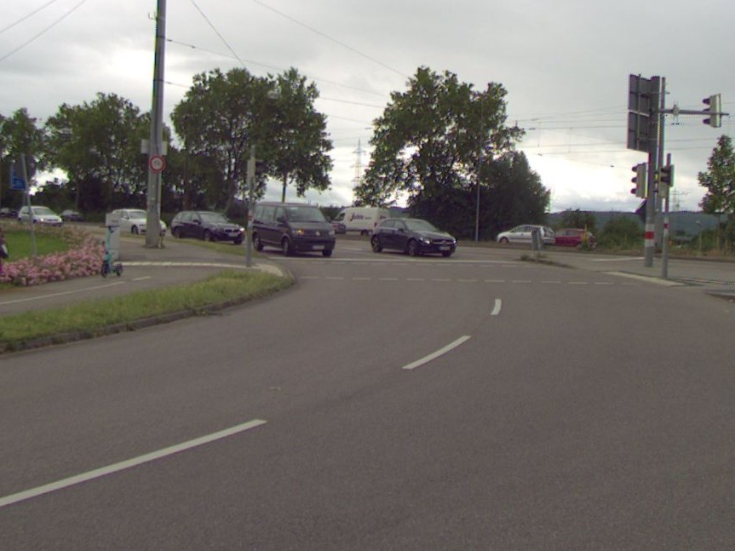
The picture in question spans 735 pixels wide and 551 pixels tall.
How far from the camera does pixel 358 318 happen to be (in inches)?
551

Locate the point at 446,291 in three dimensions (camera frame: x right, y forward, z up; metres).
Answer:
(1.70, 18.94, -0.33)

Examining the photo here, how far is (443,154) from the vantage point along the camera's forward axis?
7260 cm

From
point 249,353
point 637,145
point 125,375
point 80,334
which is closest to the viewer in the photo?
point 125,375

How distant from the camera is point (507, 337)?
39.5 feet

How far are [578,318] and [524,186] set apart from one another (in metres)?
57.4

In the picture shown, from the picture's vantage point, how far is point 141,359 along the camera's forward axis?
9.64 meters

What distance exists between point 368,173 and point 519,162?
51.3 ft

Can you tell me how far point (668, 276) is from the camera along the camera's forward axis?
25.0 meters

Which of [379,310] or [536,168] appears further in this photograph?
[536,168]

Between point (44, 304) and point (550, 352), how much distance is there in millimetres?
8119

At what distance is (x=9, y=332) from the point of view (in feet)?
34.0

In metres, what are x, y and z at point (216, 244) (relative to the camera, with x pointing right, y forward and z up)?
(-5.94, 32.67, 1.15)

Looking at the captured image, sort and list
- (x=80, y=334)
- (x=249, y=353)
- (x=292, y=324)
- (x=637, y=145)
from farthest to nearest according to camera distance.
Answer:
(x=637, y=145)
(x=292, y=324)
(x=80, y=334)
(x=249, y=353)

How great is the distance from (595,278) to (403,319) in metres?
11.5

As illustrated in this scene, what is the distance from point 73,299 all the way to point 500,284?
10724 mm

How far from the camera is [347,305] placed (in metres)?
15.8

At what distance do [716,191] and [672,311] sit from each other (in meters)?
49.9

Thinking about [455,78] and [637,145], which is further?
[455,78]

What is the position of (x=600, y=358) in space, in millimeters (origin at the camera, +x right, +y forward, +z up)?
(2721, 10417, -939)

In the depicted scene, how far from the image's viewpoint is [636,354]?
35.4ft

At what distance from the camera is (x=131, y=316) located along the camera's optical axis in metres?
12.6

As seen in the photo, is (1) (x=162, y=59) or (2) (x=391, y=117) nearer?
(1) (x=162, y=59)
